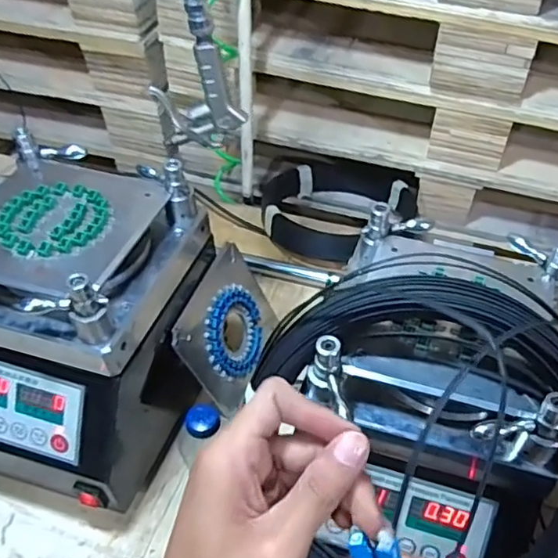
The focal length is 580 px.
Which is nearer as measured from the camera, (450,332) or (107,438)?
(450,332)

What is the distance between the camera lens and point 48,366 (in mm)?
580

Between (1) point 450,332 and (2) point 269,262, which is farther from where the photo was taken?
(2) point 269,262

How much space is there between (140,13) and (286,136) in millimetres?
309

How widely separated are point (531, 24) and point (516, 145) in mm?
289

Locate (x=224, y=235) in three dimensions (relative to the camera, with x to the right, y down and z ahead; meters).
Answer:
(-0.084, -0.070, 1.009)

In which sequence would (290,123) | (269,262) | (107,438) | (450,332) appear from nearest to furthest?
(450,332)
(107,438)
(269,262)
(290,123)

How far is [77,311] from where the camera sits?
520 millimetres

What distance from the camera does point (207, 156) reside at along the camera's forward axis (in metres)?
1.158

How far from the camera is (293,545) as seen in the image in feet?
0.806

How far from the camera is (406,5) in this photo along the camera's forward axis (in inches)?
32.74

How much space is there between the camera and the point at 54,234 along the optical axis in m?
0.587

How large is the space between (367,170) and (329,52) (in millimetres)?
214

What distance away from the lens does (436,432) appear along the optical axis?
457 millimetres

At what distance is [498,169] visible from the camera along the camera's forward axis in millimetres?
952

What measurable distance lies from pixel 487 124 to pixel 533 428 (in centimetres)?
62.5

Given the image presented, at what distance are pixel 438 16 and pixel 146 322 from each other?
58.7cm

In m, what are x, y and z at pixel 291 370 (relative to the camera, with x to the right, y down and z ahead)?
(0.014, 0.075, 0.471)

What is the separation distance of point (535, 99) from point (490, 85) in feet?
0.272

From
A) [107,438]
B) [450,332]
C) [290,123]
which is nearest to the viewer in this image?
[450,332]

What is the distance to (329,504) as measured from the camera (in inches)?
10.25

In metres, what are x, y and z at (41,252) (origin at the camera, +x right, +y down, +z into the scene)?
(-0.215, -0.023, 0.573)
